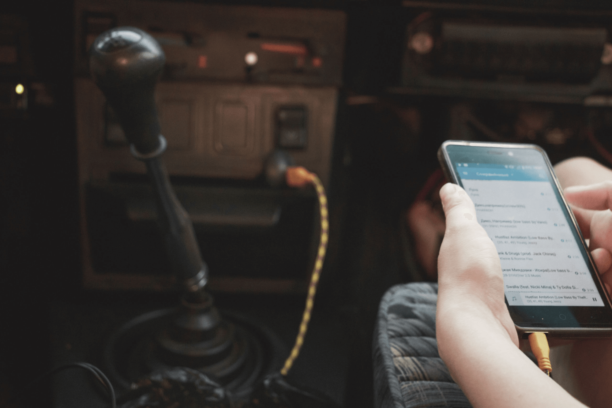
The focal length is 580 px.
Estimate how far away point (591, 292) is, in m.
0.39
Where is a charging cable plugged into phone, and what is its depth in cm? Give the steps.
Position in the image: (541, 351)
Edge pixels: (535, 333), (549, 376)
Size in the image = √((549 - 535)² + (376 - 333)²) = 45 px
True size ≈ 2.8 cm
Distance from the camera = focal length × true size / size in the image = 580 × 2.8 / 45 = 36.1 cm
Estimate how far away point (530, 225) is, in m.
0.42
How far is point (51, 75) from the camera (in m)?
0.67
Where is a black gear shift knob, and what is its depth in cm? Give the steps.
Position in the image: (129, 82)
Edge pixels: (117, 27), (147, 154)
Size in the image = √((147 - 117)² + (154 - 27)²) = 130 px
True size ≈ 10.2 cm
Distance from the camera = focal length × true size / size in the image = 580 × 10.2 / 130 = 45.5 cm
